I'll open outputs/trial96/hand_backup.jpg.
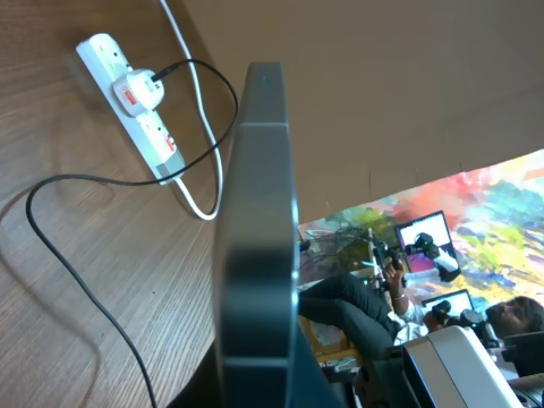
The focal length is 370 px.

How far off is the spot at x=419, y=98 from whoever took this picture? 81.3 centimeters.
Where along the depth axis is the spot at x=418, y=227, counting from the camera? 247.1 centimeters.
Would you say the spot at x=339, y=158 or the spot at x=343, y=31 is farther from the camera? The spot at x=339, y=158.
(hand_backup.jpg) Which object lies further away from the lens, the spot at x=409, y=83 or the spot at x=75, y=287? The spot at x=409, y=83.
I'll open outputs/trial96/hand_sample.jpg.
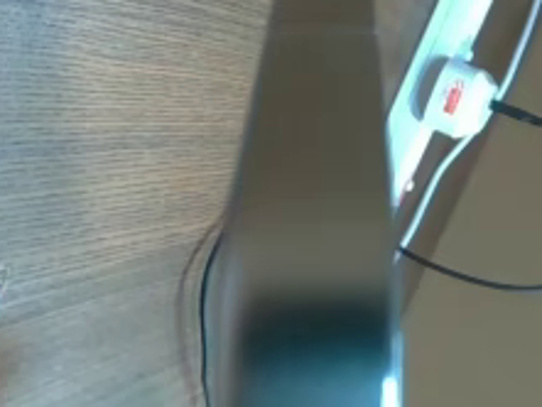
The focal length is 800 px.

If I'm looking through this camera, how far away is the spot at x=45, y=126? 26.0 centimeters.
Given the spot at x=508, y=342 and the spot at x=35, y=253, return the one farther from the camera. The spot at x=508, y=342.
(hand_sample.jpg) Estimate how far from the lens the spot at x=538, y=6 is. 79.7 centimeters.
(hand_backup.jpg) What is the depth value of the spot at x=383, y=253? 239.0 centimeters.
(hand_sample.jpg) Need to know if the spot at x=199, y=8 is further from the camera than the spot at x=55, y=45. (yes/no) Yes.
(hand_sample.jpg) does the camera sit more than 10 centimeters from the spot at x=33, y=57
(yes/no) Yes.
